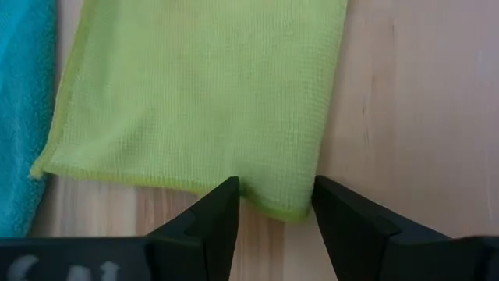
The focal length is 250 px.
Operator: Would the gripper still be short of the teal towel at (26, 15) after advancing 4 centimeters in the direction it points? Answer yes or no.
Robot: yes
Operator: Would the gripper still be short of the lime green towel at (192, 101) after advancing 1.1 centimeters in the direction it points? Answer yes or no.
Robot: yes
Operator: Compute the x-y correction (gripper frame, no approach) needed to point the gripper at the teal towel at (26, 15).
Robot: left 14.8 centimeters, then up 7.7 centimeters
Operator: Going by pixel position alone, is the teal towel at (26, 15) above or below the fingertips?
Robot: above
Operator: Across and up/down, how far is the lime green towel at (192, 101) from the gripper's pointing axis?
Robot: left 3.9 centimeters, then up 3.2 centimeters
